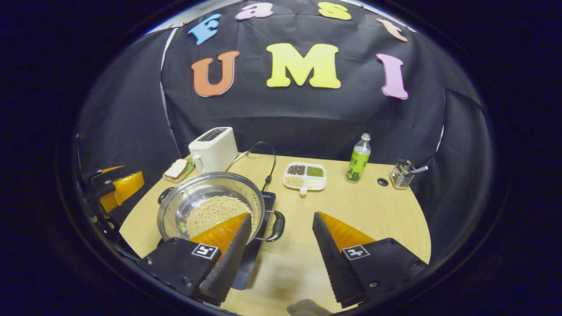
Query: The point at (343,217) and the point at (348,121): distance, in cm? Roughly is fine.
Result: 52cm.
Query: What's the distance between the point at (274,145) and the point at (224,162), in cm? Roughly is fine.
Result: 30cm.
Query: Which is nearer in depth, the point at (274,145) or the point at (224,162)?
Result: The point at (224,162).
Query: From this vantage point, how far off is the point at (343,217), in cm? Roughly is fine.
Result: 37cm.
